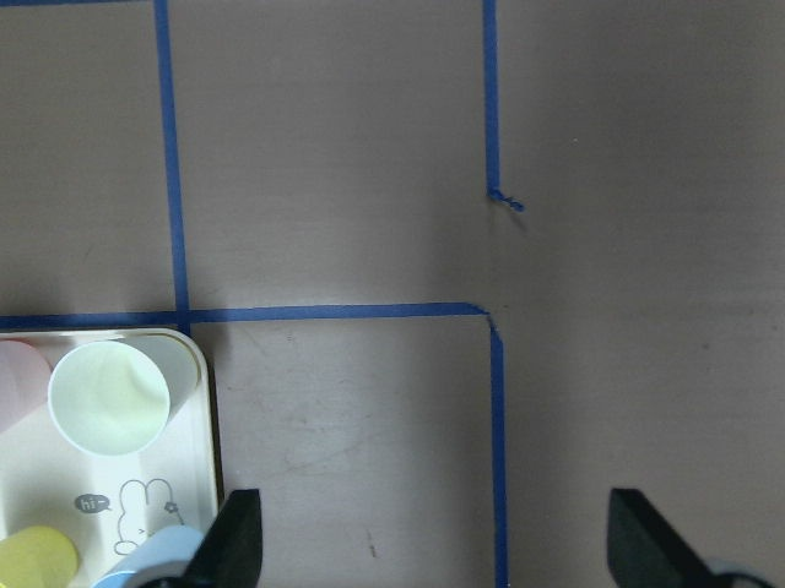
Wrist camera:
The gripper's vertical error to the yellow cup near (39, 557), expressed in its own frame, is 16.4 centimeters down.
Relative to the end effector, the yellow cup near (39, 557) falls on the left.
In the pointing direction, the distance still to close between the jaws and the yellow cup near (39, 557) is 23.7 centimeters.
